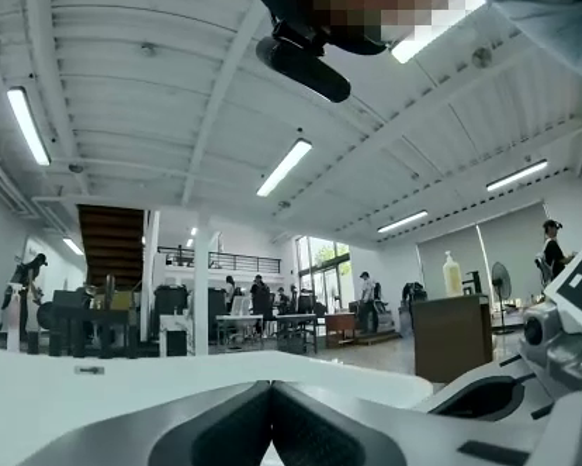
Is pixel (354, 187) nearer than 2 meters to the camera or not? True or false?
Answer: False
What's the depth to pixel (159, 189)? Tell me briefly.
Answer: The camera is 3.16 meters from pixel (159, 189).
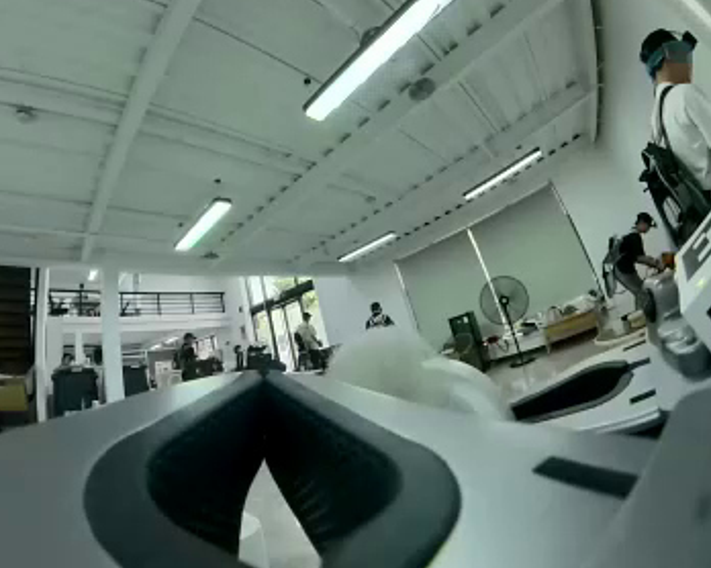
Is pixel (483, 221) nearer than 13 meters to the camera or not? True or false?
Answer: True
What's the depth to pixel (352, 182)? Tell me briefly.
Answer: The camera is 3.61 meters from pixel (352, 182).
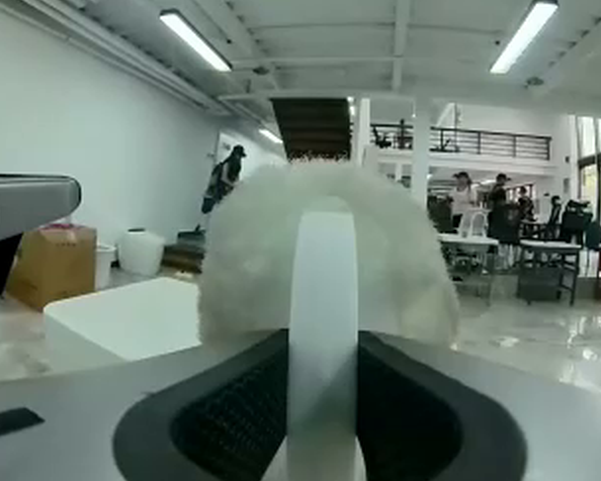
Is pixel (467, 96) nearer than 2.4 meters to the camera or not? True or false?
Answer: False
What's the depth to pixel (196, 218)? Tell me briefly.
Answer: The camera is 5.09 meters from pixel (196, 218).
